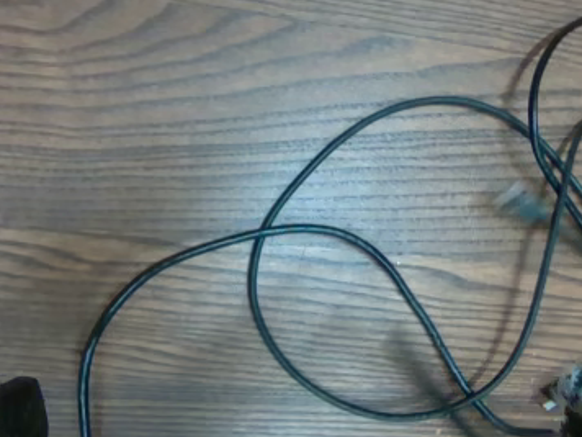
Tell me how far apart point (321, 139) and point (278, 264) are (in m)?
0.069

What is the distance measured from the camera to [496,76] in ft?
0.982

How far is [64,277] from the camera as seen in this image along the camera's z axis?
26.1 cm

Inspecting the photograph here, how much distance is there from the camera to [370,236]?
284mm

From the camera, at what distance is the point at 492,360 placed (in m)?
0.291

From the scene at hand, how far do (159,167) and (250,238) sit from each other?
58mm

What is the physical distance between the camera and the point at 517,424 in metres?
0.291

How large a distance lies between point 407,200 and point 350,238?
0.039 metres

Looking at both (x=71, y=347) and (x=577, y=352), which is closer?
(x=71, y=347)

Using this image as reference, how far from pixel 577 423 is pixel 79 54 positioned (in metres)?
0.263

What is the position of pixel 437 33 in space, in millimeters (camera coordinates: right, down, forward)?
(82, -104, 295)

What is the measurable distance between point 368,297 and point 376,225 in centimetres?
3.9

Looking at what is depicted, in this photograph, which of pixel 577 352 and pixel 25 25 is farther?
pixel 577 352

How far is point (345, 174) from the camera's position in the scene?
0.930 feet

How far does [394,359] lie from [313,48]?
172 millimetres

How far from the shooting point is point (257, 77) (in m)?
0.279

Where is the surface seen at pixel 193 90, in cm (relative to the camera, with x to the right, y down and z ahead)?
(-4.9, -6.5, 27.4)

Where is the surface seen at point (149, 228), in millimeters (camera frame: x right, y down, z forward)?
(-70, 5, 268)

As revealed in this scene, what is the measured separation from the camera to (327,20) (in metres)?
0.286

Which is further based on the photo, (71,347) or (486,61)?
(486,61)

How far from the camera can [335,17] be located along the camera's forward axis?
0.287 metres
